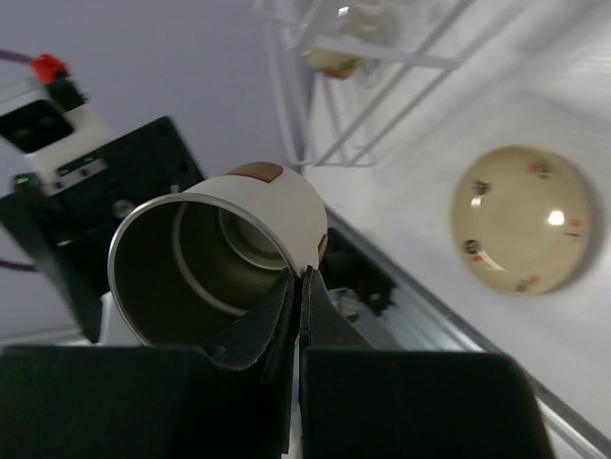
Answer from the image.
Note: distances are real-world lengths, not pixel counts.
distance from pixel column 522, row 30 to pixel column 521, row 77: 0.046 metres.
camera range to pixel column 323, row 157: 0.541 metres.
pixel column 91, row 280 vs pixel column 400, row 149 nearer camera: Pixel column 91, row 280.
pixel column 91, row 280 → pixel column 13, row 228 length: 0.061 metres.
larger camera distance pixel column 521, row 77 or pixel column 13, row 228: Pixel column 521, row 77.
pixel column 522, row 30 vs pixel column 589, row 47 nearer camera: Pixel column 589, row 47.
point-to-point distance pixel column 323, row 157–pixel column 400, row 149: 0.113 metres.
